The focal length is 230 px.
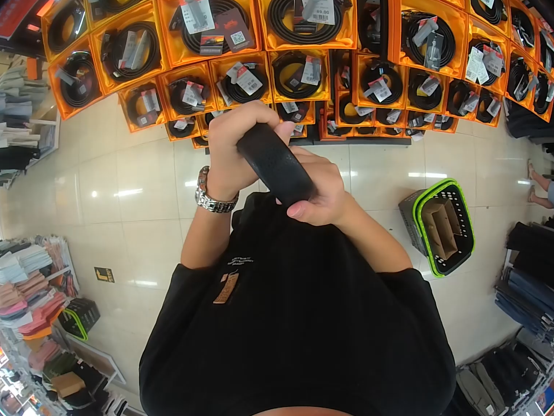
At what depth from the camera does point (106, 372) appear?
150.2 centimetres

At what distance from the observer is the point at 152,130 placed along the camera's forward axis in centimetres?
137.7

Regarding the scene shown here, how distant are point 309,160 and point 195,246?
21.2 centimetres

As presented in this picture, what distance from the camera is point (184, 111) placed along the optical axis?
0.56 m

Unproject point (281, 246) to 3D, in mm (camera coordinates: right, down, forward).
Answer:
(7, 54, 312)

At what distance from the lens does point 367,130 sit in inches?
42.61

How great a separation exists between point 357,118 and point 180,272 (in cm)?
80.5

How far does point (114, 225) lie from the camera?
1644 mm

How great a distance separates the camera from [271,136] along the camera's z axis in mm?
190

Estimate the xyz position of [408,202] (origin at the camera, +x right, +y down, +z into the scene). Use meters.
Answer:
(0.819, -0.041, 1.227)

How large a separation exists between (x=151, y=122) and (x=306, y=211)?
23.28 inches

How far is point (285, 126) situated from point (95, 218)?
225.1 cm

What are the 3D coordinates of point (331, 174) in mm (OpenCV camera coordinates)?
(56, -35, 223)

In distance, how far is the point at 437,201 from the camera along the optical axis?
115.6 centimetres

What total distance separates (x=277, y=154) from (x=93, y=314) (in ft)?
9.11

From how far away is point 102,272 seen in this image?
5.452ft

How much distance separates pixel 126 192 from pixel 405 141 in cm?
215.1

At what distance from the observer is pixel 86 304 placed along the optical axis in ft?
5.30
